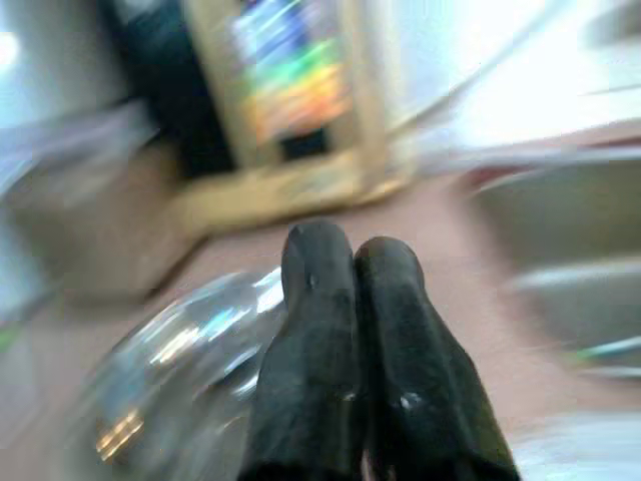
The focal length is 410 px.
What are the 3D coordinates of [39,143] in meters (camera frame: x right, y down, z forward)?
(-0.200, -0.068, 0.286)

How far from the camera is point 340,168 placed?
370 millimetres

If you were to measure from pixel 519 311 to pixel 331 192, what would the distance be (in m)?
0.202

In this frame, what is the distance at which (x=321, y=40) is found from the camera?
32.4cm

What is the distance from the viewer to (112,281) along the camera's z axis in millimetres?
320

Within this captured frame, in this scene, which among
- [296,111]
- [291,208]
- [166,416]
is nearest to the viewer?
[166,416]

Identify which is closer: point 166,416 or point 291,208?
point 166,416

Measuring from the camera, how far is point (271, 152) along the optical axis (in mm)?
367

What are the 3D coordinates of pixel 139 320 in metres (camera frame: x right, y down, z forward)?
(-0.139, 0.062, 0.310)

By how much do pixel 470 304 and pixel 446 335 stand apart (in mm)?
196

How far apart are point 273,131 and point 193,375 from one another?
217 mm

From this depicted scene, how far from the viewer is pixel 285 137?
0.360 m

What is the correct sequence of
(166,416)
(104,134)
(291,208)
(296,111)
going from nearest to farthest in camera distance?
(166,416), (104,134), (296,111), (291,208)

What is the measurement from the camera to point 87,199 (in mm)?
291

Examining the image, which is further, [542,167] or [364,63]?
[542,167]

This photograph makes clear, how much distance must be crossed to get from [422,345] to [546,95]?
0.524 m

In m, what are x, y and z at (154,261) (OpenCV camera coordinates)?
(-0.140, 0.018, 0.340)

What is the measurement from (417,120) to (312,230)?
0.448 m

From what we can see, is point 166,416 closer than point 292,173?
Yes

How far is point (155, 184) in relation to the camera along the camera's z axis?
0.351 m

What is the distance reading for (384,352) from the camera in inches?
2.43

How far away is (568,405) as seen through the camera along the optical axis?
17.1 centimetres

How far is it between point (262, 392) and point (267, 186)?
0.330 metres
